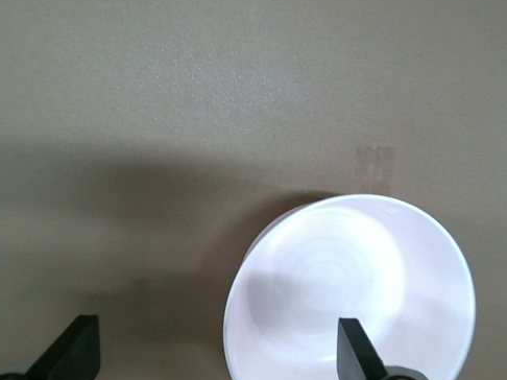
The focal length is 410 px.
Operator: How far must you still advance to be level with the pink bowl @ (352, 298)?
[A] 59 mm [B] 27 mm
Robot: A
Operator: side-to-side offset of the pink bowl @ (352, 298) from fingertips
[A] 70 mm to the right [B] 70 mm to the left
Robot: A
